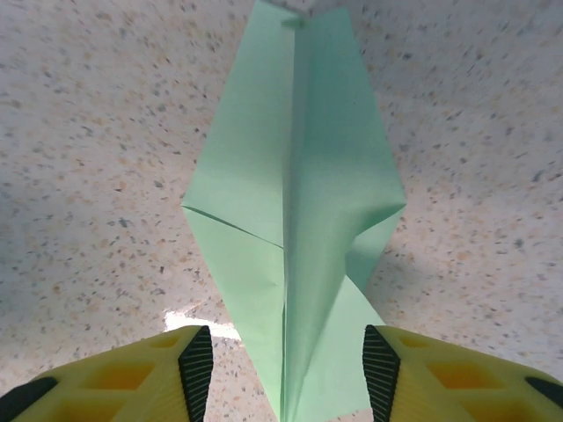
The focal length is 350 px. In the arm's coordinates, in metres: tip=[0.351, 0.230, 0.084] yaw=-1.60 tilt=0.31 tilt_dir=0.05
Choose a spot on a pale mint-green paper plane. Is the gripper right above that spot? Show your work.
Pale mint-green paper plane: at (294, 200)
Spot straight below the gripper: (290, 263)
Error right in the picture: about 0.001 m
Error up in the picture: about 0.031 m
Picture right, in the arm's axes = (cos(yaw), sin(yaw)) = (cos(-1.60), sin(-1.60)) = (-0.029, -1.000)
Picture up, in the arm's axes = (-sin(yaw), cos(yaw)) = (1.000, -0.029)
Move = error right * picture right + error up * picture up = 0.001 * (-0.029, -1.000) + 0.031 * (1.000, -0.029) = (0.031, -0.002) m
Goal = tip + move = (0.351, 0.230) + (0.031, -0.002) = (0.382, 0.228) m
Length of the move = sqrt(0.031^2 + (-0.002)^2) = 0.031 m
Lined up (within 0.02 m)? 0.031 >= 0.02, so no
